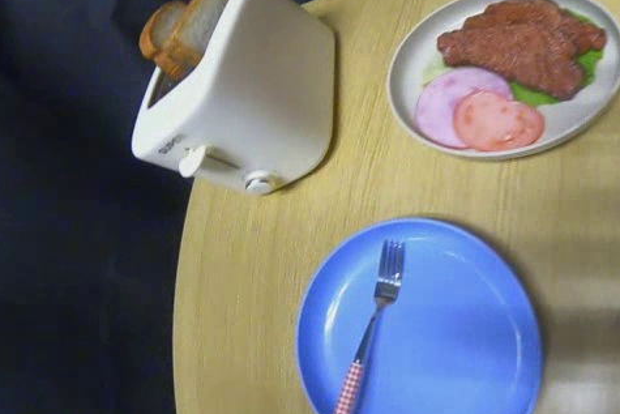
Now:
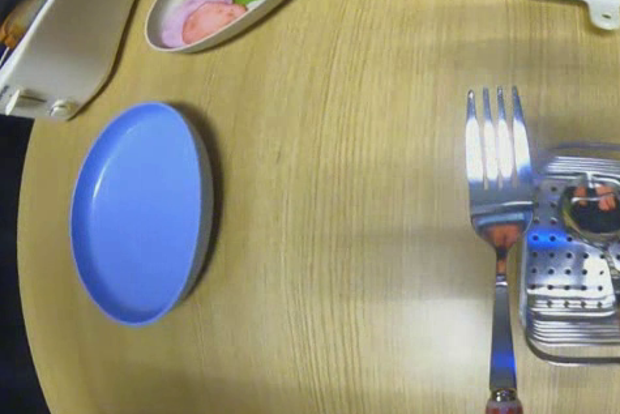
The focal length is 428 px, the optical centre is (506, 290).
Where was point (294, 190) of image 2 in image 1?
out of view
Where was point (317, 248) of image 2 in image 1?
out of view
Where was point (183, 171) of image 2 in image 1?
[485, 314]
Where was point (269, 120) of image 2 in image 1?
[602, 274]
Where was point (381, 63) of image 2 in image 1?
out of view
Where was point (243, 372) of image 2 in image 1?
out of view
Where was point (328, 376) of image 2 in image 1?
out of view
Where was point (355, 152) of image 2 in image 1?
out of view
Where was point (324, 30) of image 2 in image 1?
out of view
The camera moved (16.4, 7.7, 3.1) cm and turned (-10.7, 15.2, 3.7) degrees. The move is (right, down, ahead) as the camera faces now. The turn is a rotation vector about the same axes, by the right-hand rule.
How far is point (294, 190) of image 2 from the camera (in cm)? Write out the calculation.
In image 1: out of view, so can't triangulate
Estimated depth ≈ 27.1 cm
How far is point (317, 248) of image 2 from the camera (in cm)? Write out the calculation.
In image 1: out of view, so can't triangulate
Estimated depth ≈ 27.7 cm
